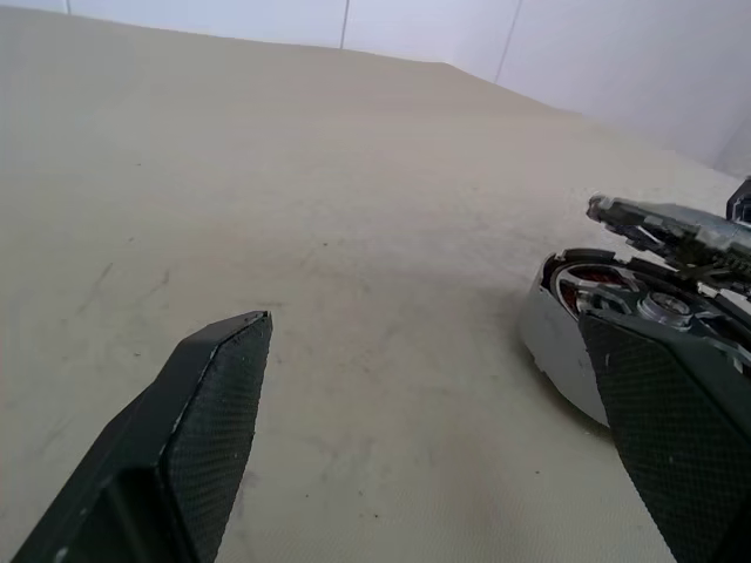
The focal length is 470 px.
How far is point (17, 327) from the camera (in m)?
0.147
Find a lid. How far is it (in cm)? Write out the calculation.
Pixel: (708, 246)
Edge pixels: (666, 262), (683, 207)
Span in the image = √((683 − 666)² + (262 − 207)²) = 58 px
Physical span ≈ 2.0 cm
Distance = focal length × physical span ÷ span in the image = 470 × 2.0 ÷ 58 = 16.2 cm
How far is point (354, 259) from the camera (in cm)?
22.5
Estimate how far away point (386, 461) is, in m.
0.135
